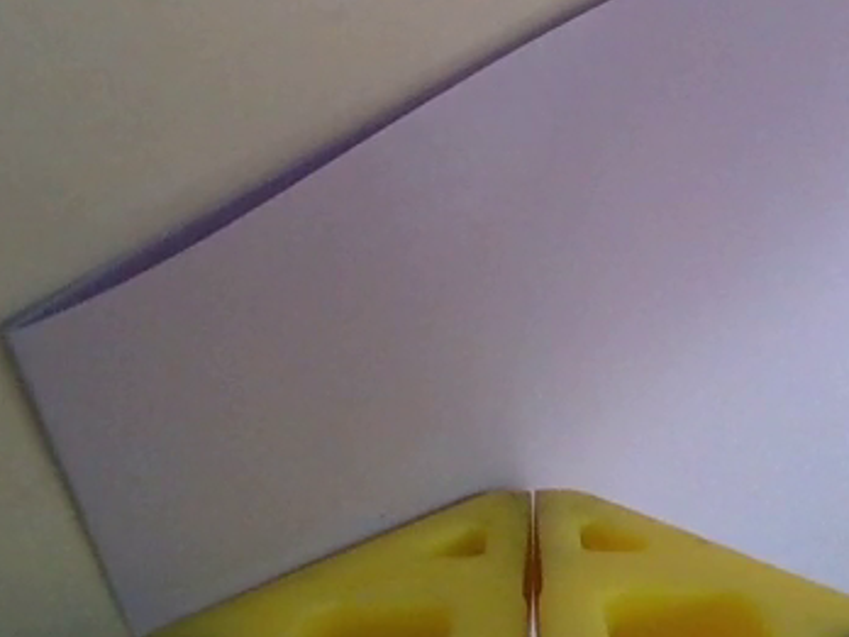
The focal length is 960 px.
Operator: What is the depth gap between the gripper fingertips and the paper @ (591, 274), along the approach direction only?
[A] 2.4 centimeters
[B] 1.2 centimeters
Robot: B
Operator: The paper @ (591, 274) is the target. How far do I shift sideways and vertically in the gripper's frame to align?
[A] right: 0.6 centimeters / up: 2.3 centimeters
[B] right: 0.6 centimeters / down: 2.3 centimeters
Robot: A
